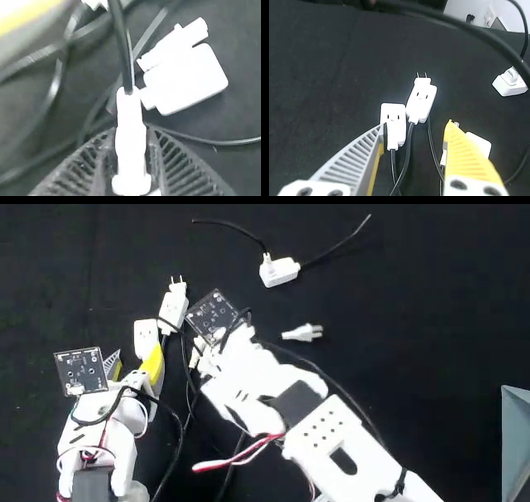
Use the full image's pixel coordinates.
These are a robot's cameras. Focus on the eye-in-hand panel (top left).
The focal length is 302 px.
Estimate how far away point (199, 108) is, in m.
0.212
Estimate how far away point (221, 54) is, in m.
0.219
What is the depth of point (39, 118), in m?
0.210
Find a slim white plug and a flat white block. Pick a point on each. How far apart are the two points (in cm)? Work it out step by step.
Slim white plug: pixel (129, 112), depth ≈ 12.6 cm
Flat white block: pixel (182, 78), depth ≈ 19.5 cm
Offset across the image ≈ 3.4 cm
Depth offset = 19.5 - 12.6 = 6.9 cm
Total distance = √(offset across the image² + depth offset²) = √(3.4² + 6.9²) = 7.7 cm
